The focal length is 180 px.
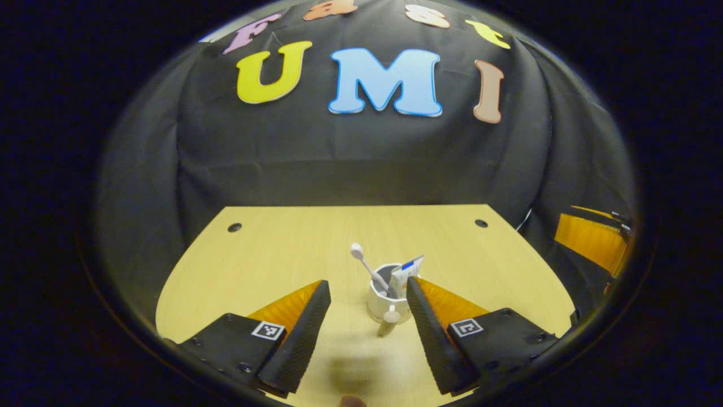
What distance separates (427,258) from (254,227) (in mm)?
525

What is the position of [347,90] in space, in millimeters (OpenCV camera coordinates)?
(-45, -412, 449)

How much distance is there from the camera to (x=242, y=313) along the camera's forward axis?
0.806ft

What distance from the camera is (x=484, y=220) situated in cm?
56.6

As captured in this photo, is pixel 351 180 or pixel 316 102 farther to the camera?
pixel 351 180

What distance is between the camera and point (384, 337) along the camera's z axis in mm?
242

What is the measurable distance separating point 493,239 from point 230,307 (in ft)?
2.473

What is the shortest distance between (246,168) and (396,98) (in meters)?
0.611

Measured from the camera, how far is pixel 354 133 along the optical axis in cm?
53.3

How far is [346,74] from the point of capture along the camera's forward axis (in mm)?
410

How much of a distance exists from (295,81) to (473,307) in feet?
2.248

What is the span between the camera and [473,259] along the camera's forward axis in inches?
15.94

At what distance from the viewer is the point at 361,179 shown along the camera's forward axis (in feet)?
2.047

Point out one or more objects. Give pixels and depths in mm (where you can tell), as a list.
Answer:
- white cup [384,306]: 240 mm
- white toothbrush [359,255]
- toothpaste tube [408,269]
- wooden desktop [271,260]: 394 mm

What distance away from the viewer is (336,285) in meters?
0.349

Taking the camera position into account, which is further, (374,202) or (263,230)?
(374,202)

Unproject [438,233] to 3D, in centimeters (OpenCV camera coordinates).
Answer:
(23.1, 8.7, 51.2)

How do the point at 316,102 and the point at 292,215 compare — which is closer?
the point at 316,102
